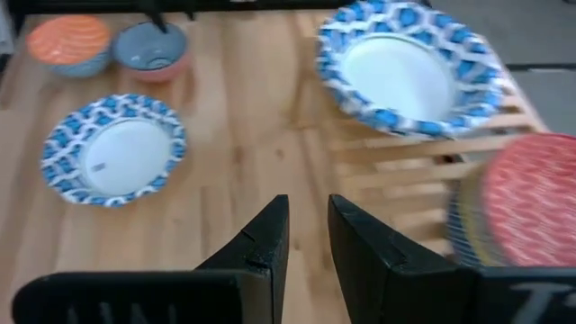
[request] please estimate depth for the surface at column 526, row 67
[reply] 195.1 centimetres
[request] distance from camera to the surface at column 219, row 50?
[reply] 57.1 centimetres
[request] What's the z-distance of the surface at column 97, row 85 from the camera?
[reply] 50.0 centimetres
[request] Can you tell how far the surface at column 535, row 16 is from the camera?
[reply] 222.3 centimetres
